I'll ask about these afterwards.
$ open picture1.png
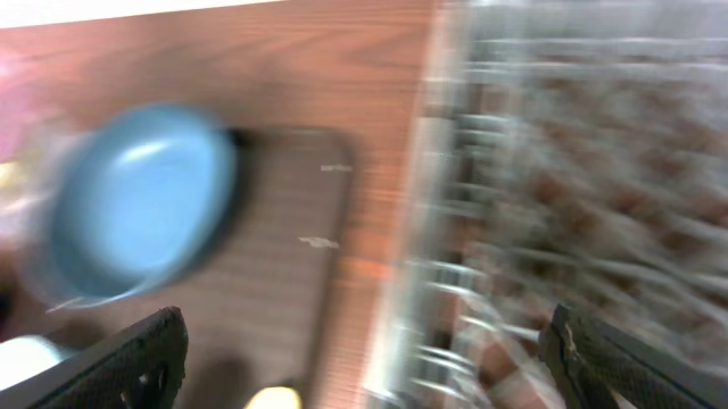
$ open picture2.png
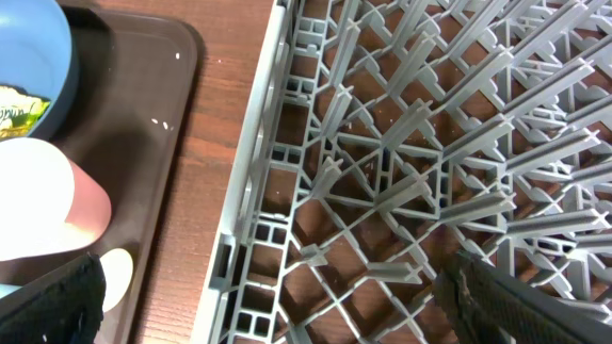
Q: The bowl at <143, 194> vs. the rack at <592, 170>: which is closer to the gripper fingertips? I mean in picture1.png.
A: rack
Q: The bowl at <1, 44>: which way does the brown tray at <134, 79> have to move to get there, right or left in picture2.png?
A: left
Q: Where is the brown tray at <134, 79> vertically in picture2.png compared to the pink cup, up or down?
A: up
